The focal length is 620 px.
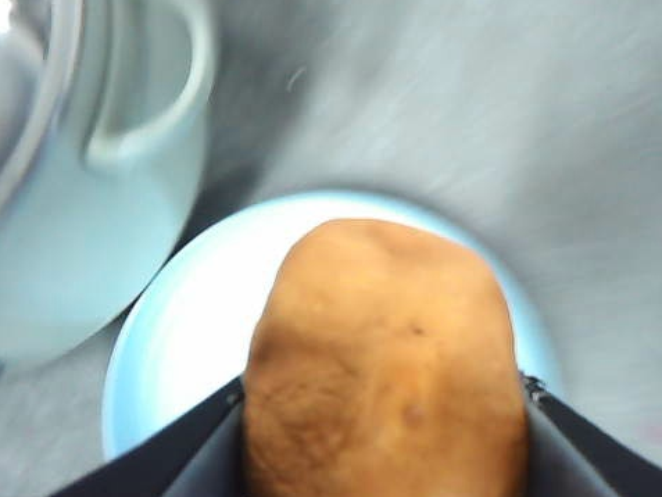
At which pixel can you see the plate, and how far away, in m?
(186, 333), 0.310 m

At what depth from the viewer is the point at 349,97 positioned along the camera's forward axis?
1.066 feet

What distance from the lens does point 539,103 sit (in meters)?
0.312

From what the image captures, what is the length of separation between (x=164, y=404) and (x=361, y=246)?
8.80 inches

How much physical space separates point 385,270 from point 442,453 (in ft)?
0.110

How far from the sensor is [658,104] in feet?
0.996

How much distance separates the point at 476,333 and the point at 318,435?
32mm

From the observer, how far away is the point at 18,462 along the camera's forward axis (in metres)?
0.325

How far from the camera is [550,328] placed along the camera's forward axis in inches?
11.68

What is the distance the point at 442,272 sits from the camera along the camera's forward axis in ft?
0.370

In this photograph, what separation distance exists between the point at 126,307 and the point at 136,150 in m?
0.140

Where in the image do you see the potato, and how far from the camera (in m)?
(386, 397), 0.094 m

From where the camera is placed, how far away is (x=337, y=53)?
330 mm

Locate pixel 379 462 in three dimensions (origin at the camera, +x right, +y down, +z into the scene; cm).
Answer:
(0.7, 3.1, 9.0)

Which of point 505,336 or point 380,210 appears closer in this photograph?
point 505,336

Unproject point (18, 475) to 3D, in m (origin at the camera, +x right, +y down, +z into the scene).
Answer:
(-0.155, 0.114, 0.324)

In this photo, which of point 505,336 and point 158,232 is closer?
point 505,336

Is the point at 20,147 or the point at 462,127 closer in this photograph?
the point at 20,147

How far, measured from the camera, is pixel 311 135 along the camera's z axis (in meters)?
0.324
